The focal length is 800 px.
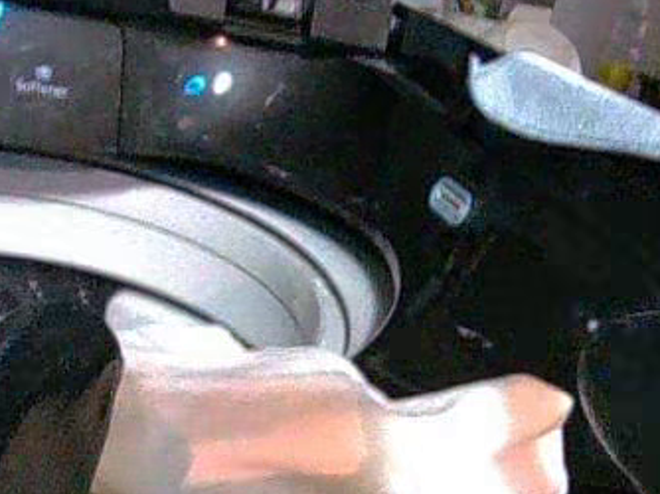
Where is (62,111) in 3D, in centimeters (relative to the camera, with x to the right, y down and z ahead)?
(-15.8, -8.0, 46.6)

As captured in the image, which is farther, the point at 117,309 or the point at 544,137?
the point at 117,309

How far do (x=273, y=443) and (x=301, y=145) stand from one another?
364 millimetres

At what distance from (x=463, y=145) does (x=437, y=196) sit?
0.027 m

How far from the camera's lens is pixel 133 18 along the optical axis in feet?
1.506

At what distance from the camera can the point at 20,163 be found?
515 millimetres

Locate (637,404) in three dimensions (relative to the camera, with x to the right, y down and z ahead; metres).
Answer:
(0.036, 0.019, 0.095)

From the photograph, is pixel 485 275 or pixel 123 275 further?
pixel 123 275

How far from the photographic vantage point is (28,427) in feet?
0.235

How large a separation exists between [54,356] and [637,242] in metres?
0.218

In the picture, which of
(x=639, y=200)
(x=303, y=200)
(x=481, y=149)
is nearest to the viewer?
(x=639, y=200)

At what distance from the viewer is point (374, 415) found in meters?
0.139

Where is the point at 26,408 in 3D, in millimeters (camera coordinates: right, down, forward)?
(-28, 15, 72)

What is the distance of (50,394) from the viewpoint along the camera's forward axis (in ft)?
0.254

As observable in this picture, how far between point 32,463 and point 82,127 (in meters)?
0.427

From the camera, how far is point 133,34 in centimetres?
46.2

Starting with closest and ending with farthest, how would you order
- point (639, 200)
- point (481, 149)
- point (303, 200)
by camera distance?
point (639, 200), point (481, 149), point (303, 200)

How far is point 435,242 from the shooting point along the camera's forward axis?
37.0 cm

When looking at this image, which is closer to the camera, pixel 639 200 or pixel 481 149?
pixel 639 200

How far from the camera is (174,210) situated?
1.736 ft

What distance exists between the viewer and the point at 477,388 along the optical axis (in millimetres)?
148

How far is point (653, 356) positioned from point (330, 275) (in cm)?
37.2

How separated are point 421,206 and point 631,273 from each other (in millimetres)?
154
